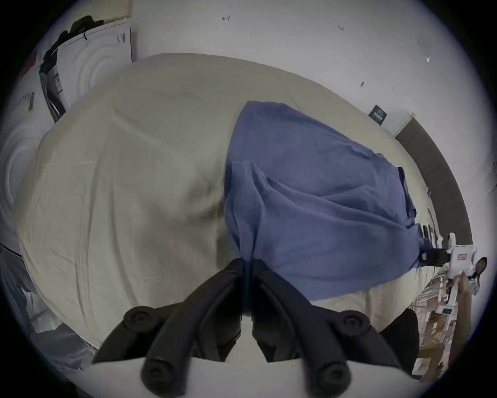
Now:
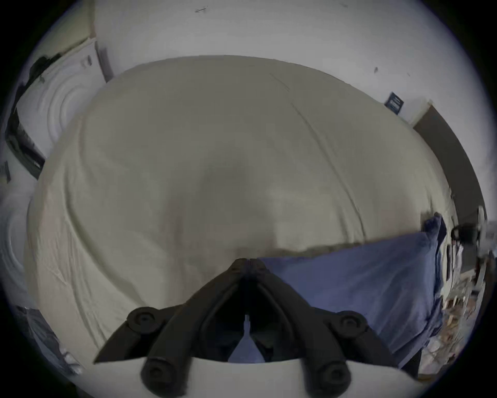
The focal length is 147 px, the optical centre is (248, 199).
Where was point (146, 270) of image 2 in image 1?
[196, 135]
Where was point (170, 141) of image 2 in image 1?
[214, 93]
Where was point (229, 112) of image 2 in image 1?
[249, 89]
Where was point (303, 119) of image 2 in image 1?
[292, 101]
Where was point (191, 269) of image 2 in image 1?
[228, 136]
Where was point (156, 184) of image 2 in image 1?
[207, 106]
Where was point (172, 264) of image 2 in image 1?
[216, 133]
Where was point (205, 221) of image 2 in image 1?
[237, 121]
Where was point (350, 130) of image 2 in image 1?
[325, 114]
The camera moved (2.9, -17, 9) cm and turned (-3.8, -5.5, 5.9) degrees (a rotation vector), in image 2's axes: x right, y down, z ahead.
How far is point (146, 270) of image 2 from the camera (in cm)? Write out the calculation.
In image 1: (196, 135)
Lens distortion: too large to triangulate
Estimated depth: about 10.9 cm
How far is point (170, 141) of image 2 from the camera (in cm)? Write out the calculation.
In image 1: (214, 93)
Lens distortion: too large to triangulate
Estimated depth: about 17.2 cm
